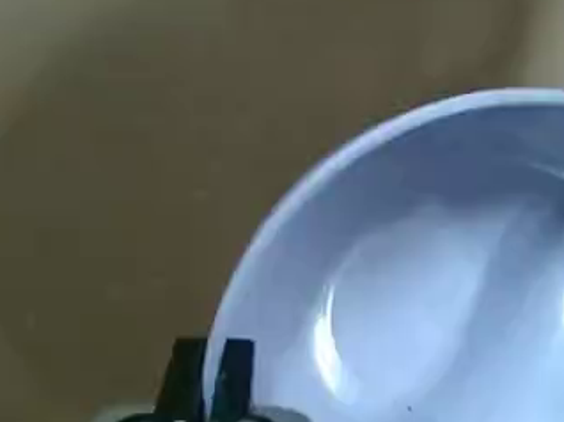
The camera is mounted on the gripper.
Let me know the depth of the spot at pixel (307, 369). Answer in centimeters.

17.6

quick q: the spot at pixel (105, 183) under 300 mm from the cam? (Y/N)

Y

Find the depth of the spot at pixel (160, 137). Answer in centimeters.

19.3

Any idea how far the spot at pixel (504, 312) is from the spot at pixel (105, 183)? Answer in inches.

4.4

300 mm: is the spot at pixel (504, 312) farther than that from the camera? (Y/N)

N

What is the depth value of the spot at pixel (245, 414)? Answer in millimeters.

119

